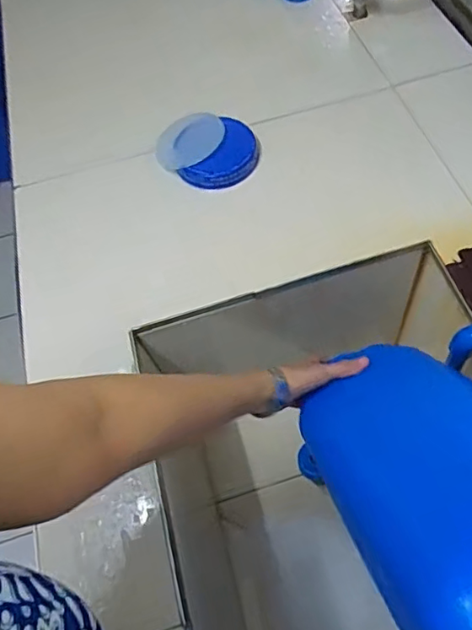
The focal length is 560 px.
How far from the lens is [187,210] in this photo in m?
0.80

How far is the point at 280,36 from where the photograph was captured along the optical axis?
1.04 metres

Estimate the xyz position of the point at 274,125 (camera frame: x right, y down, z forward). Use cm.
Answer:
(6.0, -29.7, 84.7)

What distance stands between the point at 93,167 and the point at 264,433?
521 mm

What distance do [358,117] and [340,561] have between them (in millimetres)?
682

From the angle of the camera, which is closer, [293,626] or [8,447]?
[8,447]

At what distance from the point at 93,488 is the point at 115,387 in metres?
0.07

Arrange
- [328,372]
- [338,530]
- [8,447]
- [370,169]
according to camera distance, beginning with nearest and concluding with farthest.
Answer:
1. [8,447]
2. [328,372]
3. [370,169]
4. [338,530]

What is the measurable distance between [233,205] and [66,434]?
0.48m

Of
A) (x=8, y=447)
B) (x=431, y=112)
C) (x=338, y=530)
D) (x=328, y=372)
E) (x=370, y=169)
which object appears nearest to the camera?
(x=8, y=447)

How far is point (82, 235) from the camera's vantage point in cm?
83.3

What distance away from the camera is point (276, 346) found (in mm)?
889

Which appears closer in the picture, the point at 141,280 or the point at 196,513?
the point at 141,280

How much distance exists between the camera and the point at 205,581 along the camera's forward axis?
932 millimetres

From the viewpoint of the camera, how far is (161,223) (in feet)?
2.64

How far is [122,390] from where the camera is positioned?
45.0 centimetres

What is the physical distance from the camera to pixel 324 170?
766 millimetres

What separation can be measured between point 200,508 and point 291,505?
0.495 feet

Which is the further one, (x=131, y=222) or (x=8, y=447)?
(x=131, y=222)

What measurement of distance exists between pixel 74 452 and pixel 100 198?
53.6 cm

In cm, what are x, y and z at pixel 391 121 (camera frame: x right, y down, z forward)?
(22.7, -28.3, 78.0)

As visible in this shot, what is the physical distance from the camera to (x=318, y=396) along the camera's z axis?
618 mm

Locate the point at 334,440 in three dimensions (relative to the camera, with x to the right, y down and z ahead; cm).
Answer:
(9.9, 12.4, 57.2)
